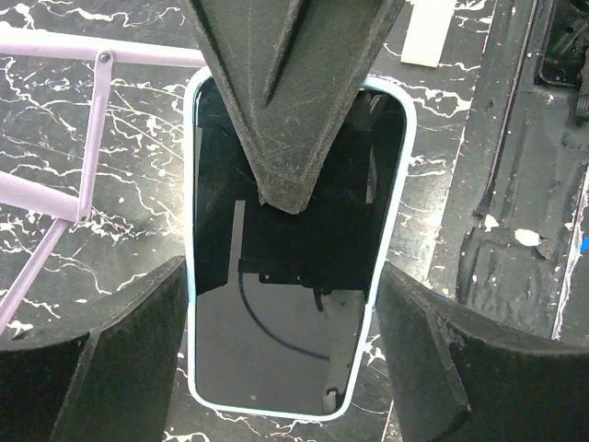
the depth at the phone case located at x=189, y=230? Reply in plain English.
Roughly 13.2 cm.

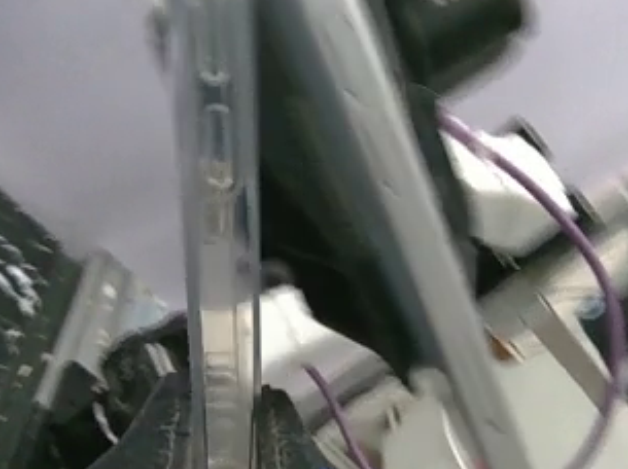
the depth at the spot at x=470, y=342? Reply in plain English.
Roughly 17.5 cm.

